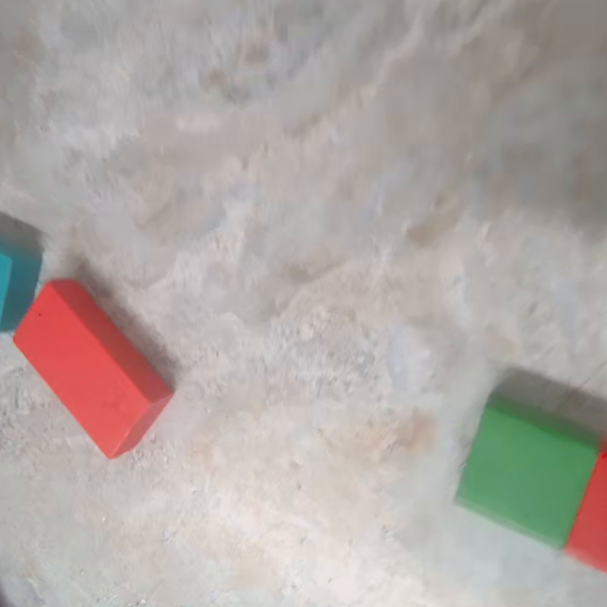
Operator: Give the true size of the red block @ (x=74, y=344) along its longest axis.
Robot: 0.064 meters.
Operator: Estimate depth: the red block @ (x=74, y=344).
Robot: 0.235 meters.
Operator: Would you mind estimating how wide the red block @ (x=74, y=344) is?
Robot: 0.034 meters.
